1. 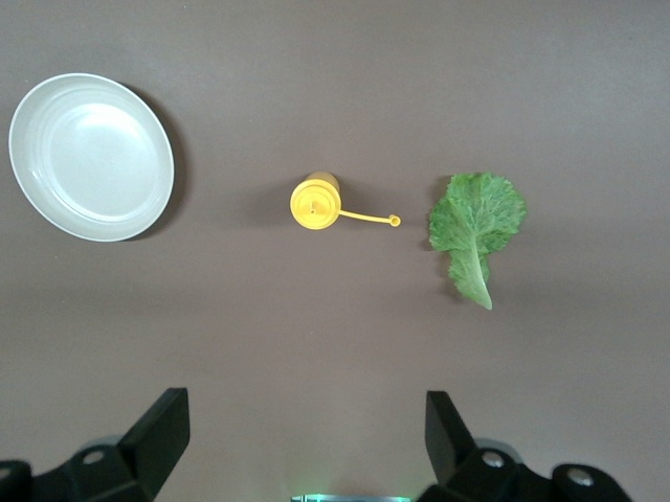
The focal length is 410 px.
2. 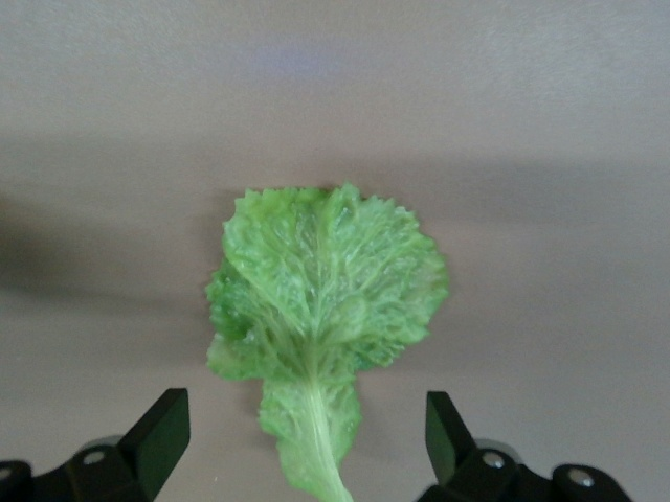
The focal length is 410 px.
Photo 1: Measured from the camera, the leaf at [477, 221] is 502 mm away.
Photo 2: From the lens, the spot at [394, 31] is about 171 mm away.
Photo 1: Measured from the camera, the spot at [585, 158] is 500 mm away.
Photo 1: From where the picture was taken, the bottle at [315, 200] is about 368 mm away.
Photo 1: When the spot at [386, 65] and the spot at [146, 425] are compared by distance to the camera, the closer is the spot at [146, 425].
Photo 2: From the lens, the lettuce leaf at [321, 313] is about 191 mm away.
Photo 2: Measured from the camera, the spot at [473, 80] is 180 mm away.
